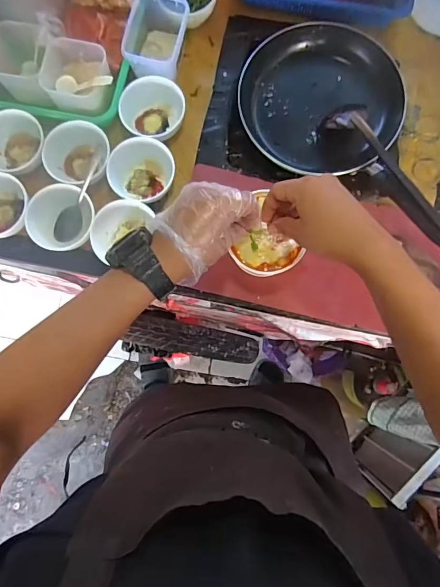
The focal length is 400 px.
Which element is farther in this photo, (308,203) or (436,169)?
(436,169)

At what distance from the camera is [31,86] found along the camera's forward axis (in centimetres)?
59.8

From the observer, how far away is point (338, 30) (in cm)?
58.0

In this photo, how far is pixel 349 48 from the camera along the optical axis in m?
0.58

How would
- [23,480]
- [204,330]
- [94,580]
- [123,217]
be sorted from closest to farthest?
[94,580] → [123,217] → [204,330] → [23,480]

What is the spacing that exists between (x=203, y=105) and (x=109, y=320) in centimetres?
38.1

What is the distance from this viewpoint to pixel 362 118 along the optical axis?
54.6 centimetres

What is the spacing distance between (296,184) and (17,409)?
35.6 cm

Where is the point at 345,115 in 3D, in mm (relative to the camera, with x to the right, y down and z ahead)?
(176, -250, 562)

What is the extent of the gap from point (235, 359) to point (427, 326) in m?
0.70

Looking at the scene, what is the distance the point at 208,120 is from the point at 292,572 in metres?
0.58

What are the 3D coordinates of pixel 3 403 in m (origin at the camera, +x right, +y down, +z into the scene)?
(-0.203, 0.103, 0.379)

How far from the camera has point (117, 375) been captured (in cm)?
141.5

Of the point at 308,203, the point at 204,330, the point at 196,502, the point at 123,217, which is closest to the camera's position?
the point at 196,502

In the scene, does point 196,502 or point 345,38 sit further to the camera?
point 345,38

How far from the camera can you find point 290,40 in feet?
1.95

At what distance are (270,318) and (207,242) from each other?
22.8 centimetres

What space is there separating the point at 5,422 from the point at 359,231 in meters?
0.38

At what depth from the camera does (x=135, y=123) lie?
595 millimetres

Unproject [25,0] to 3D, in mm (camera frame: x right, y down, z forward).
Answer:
(-286, -431, 586)

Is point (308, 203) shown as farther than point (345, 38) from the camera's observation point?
No

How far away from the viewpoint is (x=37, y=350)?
398 mm

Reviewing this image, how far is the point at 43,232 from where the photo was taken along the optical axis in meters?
0.57
